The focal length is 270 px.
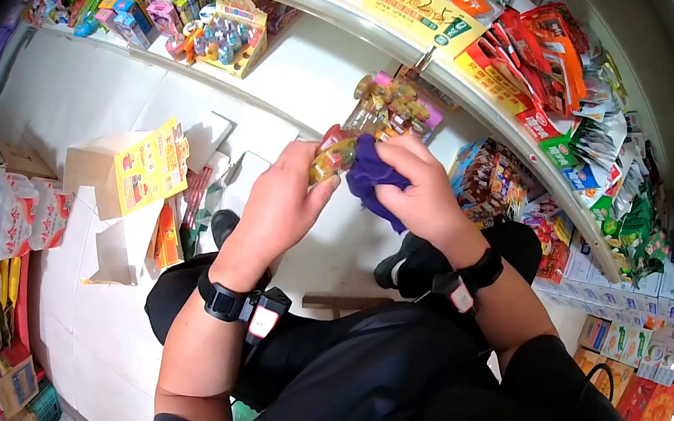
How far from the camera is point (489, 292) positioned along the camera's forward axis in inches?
11.17

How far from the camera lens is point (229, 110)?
0.819 metres

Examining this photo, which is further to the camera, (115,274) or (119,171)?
(119,171)

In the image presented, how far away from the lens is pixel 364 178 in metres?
0.291

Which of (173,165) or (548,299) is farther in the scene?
(548,299)

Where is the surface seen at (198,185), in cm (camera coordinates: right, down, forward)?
(-43.7, -8.7, 75.7)

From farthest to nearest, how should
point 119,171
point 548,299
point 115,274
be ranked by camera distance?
point 548,299 > point 119,171 > point 115,274

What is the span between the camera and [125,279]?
60.7 centimetres

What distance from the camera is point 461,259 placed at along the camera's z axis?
275 millimetres

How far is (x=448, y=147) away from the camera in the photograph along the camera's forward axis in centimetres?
76.6

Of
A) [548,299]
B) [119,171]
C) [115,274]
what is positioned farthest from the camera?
[548,299]

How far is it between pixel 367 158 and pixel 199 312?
246mm

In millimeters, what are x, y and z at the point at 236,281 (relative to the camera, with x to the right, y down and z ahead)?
(-102, 70, 246)

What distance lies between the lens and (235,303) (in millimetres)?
248

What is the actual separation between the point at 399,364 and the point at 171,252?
73.5 cm

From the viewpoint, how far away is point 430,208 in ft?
0.881

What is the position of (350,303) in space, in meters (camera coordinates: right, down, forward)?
(0.043, 0.304, 0.830)

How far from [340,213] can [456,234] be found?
0.598m

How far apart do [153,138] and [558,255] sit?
56.63 inches

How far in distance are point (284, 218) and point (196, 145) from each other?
660mm

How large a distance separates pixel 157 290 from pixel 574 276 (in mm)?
1222

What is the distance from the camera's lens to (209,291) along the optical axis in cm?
24.3

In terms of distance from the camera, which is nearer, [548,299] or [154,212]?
[154,212]
